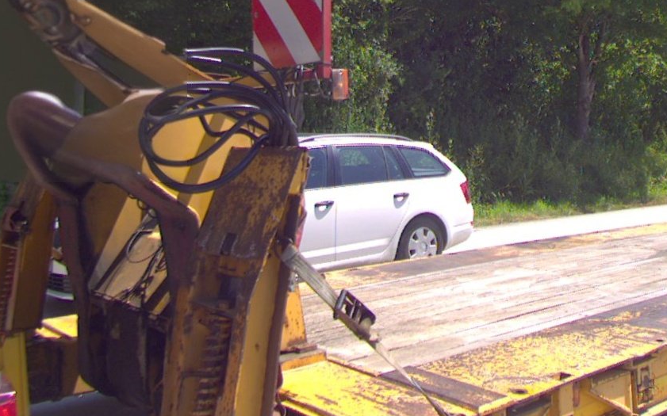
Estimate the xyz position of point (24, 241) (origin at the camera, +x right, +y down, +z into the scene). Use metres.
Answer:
(-1.49, 0.14, 4.03)

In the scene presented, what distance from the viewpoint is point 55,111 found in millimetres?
2103

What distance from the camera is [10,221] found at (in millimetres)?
4158

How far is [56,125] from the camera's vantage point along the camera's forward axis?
218 cm

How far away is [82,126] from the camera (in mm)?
2237

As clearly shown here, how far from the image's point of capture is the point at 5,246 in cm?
429

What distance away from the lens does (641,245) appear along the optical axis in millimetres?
6338

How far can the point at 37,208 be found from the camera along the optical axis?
4.00m

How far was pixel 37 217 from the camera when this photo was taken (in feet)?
13.2

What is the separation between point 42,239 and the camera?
4.07 m

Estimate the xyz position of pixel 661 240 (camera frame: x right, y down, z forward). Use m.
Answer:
(2.79, 0.27, 6.53)
